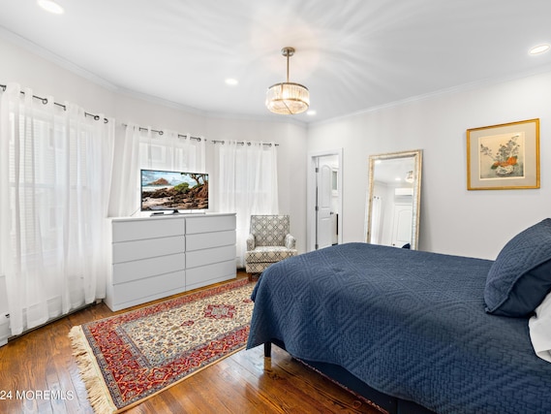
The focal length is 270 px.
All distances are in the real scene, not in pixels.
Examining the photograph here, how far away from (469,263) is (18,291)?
3809 mm

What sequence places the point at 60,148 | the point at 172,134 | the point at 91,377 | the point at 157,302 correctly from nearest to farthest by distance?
the point at 91,377 < the point at 60,148 < the point at 157,302 < the point at 172,134

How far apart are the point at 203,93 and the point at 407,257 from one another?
3.26 metres

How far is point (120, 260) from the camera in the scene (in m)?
3.09

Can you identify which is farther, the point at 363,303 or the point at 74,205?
the point at 74,205

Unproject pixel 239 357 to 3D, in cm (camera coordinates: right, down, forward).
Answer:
(-28, 119, 212)

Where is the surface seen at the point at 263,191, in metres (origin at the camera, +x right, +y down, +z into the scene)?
(-0.20, -0.28, 4.78)

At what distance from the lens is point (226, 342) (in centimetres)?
233

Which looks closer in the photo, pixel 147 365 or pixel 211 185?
pixel 147 365

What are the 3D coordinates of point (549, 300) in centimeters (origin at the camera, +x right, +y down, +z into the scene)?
(110, 37, 102)

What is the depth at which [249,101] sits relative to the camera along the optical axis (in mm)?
3965

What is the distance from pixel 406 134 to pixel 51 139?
168 inches

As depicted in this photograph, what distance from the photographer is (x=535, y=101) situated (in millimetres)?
2803

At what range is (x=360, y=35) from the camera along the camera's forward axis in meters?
2.28

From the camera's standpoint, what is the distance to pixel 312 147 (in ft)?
16.6

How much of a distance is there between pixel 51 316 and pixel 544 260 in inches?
153

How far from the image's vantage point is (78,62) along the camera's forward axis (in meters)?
2.93

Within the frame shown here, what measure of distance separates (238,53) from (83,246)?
8.68ft

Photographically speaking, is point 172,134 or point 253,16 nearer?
point 253,16

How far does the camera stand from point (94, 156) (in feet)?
10.3

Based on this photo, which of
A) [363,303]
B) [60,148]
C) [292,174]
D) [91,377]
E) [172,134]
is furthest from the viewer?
[292,174]

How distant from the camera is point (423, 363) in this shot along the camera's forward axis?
1162 mm

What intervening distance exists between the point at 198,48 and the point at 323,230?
12.4ft
